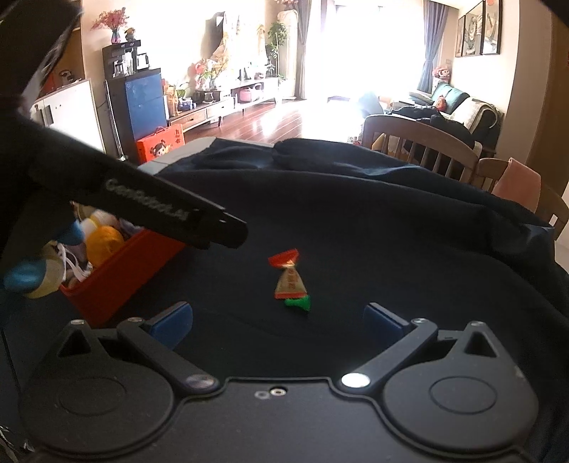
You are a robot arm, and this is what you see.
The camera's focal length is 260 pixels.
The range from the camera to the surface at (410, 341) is 7 cm.
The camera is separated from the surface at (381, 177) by 40 cm.
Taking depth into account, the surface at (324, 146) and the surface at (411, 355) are 46 cm apart.
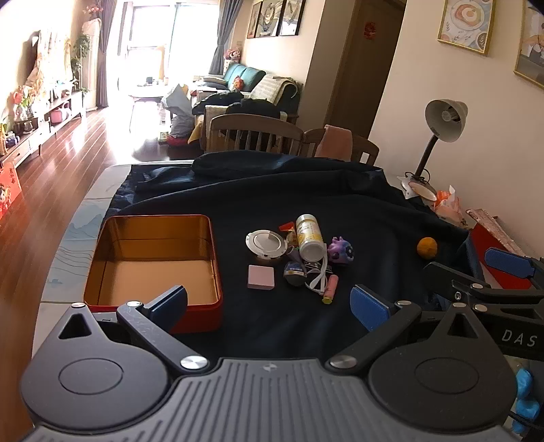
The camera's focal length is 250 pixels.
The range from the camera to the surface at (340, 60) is 193 cm.
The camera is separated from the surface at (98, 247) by 32 cm.
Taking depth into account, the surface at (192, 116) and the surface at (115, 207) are 218 cm apart.
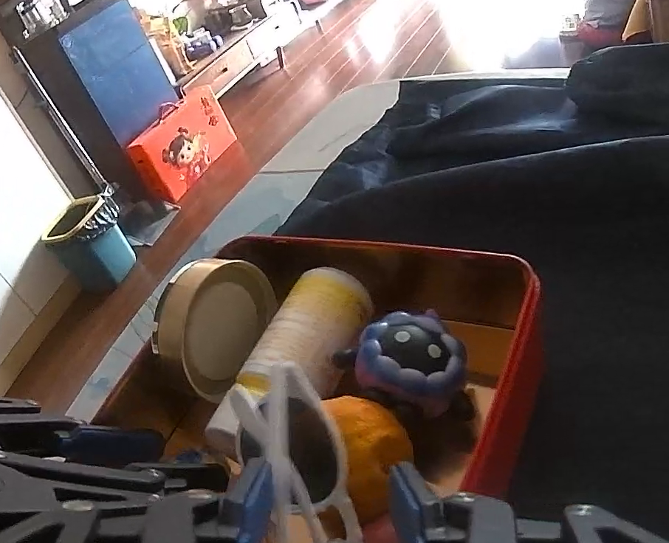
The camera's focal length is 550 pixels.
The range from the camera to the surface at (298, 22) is 319 cm.
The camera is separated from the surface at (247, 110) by 277 cm.
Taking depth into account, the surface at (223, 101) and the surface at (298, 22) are 79 cm apart.
